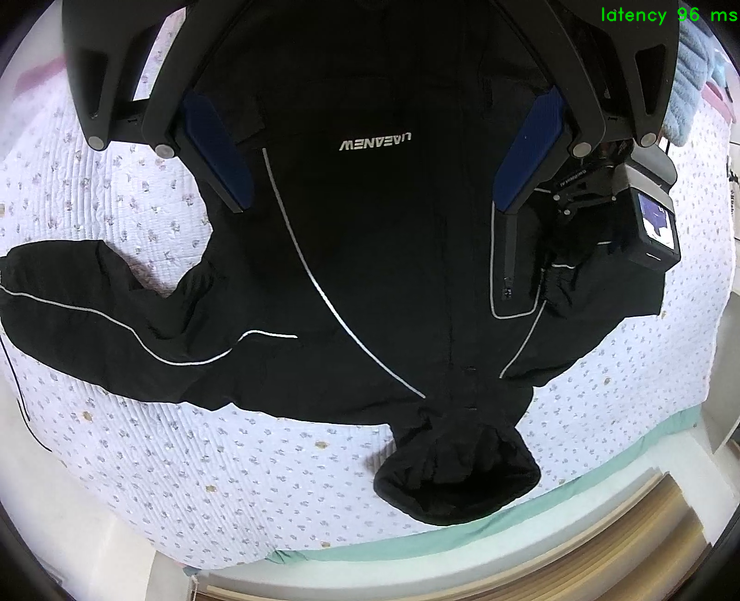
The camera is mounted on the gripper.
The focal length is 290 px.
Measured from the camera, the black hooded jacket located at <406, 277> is 12 inches away.
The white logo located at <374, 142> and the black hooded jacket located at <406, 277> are 6 inches apart.
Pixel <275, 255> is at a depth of 11 inches.
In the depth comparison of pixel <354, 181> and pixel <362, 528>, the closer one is pixel <354, 181>.
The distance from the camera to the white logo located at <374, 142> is 10 inches.
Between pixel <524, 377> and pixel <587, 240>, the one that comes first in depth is pixel <587, 240>.
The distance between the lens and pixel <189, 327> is 9 inches.
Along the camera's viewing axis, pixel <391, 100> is 9 inches out.
